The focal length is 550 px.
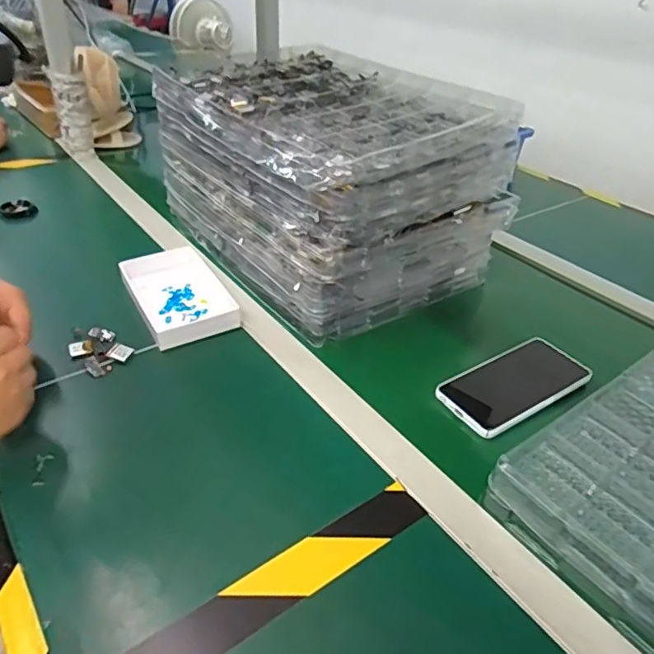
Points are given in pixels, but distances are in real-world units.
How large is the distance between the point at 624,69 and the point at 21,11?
6.759 feet

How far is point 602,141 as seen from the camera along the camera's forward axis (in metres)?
2.21

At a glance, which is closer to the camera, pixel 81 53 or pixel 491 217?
pixel 491 217

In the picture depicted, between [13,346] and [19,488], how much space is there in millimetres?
120

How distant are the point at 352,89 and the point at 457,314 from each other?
35.5 centimetres

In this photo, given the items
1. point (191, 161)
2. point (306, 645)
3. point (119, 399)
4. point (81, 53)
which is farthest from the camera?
point (81, 53)

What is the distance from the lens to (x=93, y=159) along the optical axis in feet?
3.56

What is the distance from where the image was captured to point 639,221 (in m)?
0.99

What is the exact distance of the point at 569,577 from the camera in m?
0.41

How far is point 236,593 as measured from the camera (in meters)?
0.39

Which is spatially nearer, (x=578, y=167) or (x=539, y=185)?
(x=539, y=185)

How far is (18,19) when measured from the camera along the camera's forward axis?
1.36 metres

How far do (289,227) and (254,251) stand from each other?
89 mm

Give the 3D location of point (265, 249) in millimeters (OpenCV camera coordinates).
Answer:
(-77, -96, 688)

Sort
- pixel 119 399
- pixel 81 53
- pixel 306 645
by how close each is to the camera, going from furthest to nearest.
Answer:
pixel 81 53 → pixel 119 399 → pixel 306 645

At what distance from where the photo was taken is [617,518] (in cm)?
43.5

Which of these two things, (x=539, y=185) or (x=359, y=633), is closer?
(x=359, y=633)

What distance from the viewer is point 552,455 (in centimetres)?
48.8

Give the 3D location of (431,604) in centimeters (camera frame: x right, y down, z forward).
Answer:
(7.5, 19.9, 39.5)

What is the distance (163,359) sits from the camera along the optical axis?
59.7 cm

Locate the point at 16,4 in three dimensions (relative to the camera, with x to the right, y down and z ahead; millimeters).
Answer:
(-755, -783, 1335)

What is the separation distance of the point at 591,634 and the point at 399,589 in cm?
13.3

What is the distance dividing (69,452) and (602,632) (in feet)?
1.46
